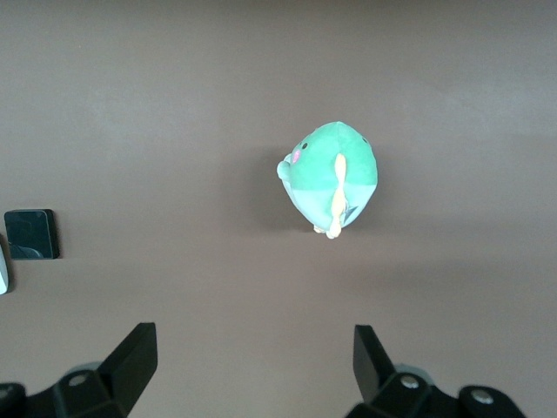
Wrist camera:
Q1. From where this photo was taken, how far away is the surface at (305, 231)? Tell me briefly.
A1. Estimated at 0.555 metres.

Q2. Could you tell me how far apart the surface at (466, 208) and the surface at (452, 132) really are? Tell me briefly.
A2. Somewhere around 0.125 metres.

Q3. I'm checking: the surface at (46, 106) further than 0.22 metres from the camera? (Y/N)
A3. Y.

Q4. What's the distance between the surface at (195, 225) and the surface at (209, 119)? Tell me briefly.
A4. Roughly 0.173 metres in a straight line.

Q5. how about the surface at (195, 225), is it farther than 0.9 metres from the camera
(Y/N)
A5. N.

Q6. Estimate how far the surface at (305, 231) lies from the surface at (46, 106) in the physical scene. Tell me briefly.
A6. Close to 0.459 metres.

